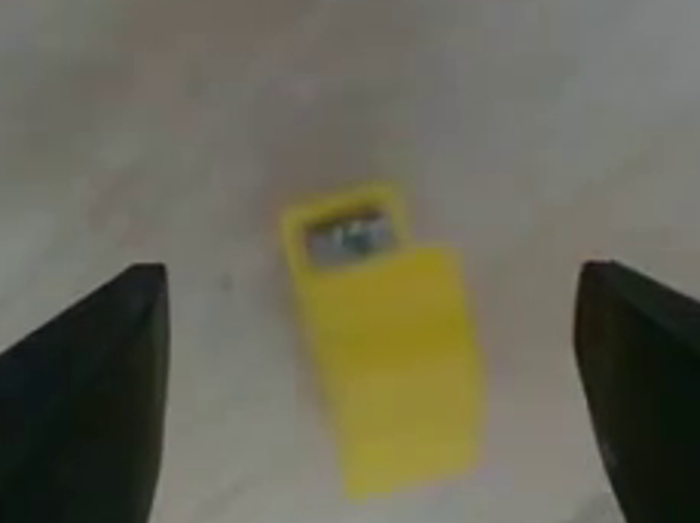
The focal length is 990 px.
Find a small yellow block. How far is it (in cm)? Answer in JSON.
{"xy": [380, 285], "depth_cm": 13.4}
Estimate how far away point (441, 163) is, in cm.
13.0
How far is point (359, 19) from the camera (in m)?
0.12
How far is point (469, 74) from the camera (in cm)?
12.5
